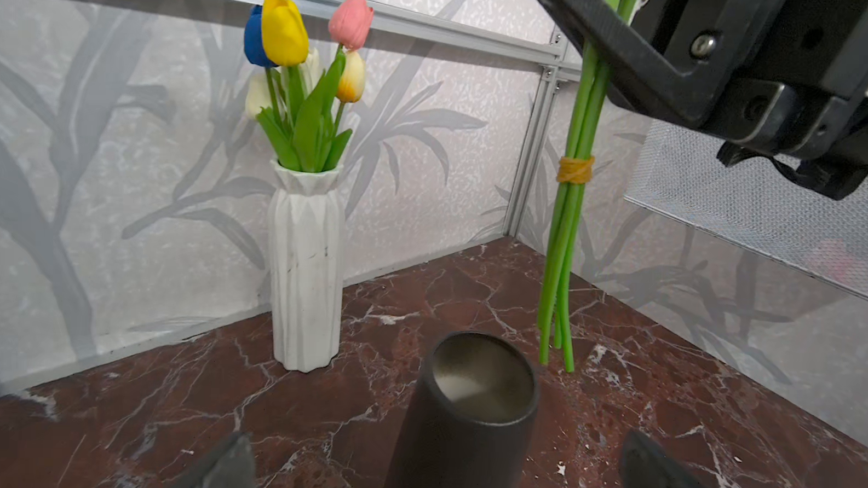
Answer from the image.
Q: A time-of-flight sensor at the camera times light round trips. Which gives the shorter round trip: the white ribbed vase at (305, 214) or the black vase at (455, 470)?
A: The black vase
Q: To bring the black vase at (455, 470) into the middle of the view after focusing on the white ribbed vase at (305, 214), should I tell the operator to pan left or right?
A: Right
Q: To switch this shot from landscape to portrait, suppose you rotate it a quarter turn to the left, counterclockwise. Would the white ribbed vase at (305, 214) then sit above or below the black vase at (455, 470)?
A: Below
